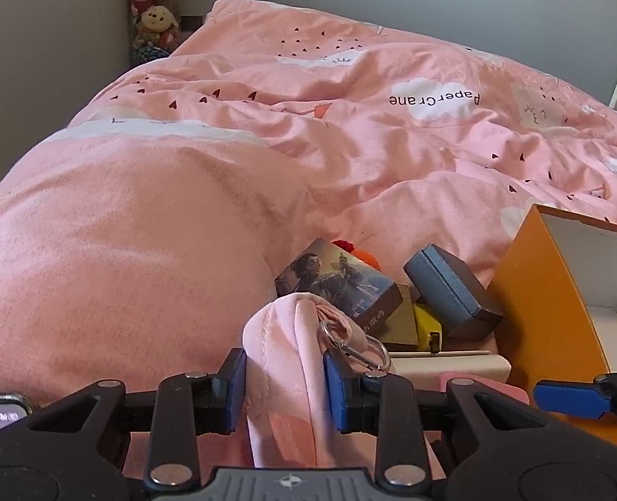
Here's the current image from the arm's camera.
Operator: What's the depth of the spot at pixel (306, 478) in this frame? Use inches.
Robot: I'd estimate 2 inches.
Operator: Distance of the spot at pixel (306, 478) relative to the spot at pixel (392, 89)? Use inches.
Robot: It comes to 27 inches.
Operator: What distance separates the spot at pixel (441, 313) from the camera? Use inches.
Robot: Roughly 11 inches from the viewpoint.
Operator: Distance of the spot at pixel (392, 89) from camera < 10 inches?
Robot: No
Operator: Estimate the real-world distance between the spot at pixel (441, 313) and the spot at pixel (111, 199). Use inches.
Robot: It's about 10 inches.
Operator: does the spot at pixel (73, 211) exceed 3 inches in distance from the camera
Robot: Yes
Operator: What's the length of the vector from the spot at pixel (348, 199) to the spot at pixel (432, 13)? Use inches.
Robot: Somewhere around 60 inches.
